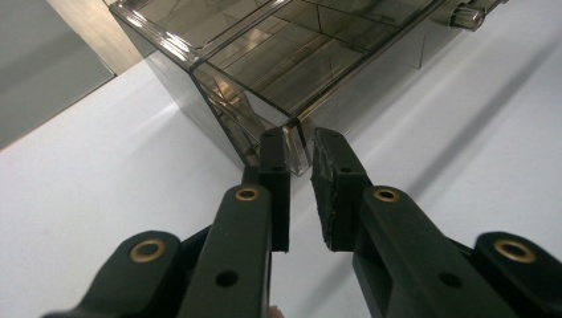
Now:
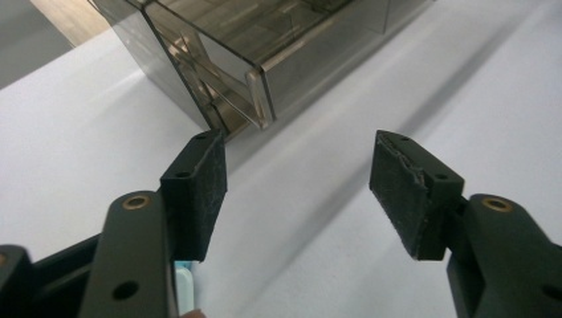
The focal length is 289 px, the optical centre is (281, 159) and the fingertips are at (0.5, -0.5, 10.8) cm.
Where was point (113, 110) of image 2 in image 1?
[150, 145]
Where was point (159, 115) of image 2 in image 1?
[195, 151]
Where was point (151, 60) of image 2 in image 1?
[184, 94]
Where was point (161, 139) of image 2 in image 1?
[197, 177]
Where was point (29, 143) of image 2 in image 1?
[73, 178]
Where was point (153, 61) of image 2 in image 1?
[185, 95]
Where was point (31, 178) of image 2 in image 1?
[75, 214]
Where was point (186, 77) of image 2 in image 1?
[227, 126]
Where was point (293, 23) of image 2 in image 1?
[333, 64]
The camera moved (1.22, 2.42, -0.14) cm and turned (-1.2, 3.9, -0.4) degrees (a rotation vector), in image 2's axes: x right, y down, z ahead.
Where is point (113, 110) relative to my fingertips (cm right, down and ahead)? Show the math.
Match in image 1: (150, 145)
Lens distortion: small
Corrected for the turn = (150, 145) rotated by (1.2, -3.9, 0.4) degrees = (125, 137)
Disparity in y = 137 - 110 = 27 px
Pixels from centre = 137 - 159 = -22 px
Depth = (focal length · move down - pixels from centre · move ahead) / disparity = (289 · 2.42 - (-22) · (-0.14)) / 27 = (699.38 - 3.08) / 27 = 696.3 / 27 = 25.8 cm
Right of the camera = (x - centre x) · depth / focal length = (113 - 281) · 25.8 / 289 = -15.0 cm
Down from the camera = (y - centre y) · depth / focal length = (110 - 159) · 25.8 / 289 = -4.4 cm
Offset = (right, down, depth) - fingertips = (-15.0, -4.4, 25.8) - (0.5, -0.5, 10.8) = (-15.5, -3.9, 15.0) cm
Between the fingers? no
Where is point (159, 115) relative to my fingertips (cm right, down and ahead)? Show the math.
Match in image 1: (195, 151)
Lens distortion: small
Corrected for the turn = (195, 151) rotated by (1.2, -3.9, 0.4) degrees = (173, 144)
Disparity in y = 144 - 115 = 29 px
Pixels from centre = 144 - 159 = -15 px
Depth = (focal length · move down - pixels from centre · move ahead) / disparity = (289 · 2.42 - (-15) · (-0.14)) / 29 = (699.38 - 2.1) / 29 = 697.28 / 29 = 24.0 cm
Right of the camera = (x - centre x) · depth / focal length = (159 - 281) · 24.0 / 289 = -10.1 cm
Down from the camera = (y - centre y) · depth / focal length = (115 - 159) · 24.0 / 289 = -3.7 cm
Offset = (right, down, depth) - fingertips = (-10.1, -3.7, 24.0) - (0.5, -0.5, 10.8) = (-10.6, -3.2, 13.2) cm
Between the fingers? no
